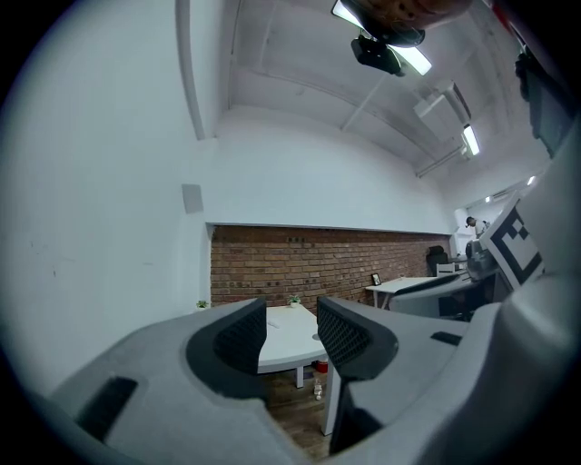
- direct distance the table at x=283, y=339–the spot at pixel x=262, y=181: 119.3 cm
- farther of the spot at pixel x=378, y=284 and the spot at pixel x=180, y=301: the spot at pixel x=378, y=284
- viewer distance to the table at x=283, y=339: 48.9 cm
- the spot at pixel x=378, y=284 → the spot at pixel x=315, y=284 length: 82.5 cm
- the spot at pixel x=315, y=284 z-depth: 126.7 cm
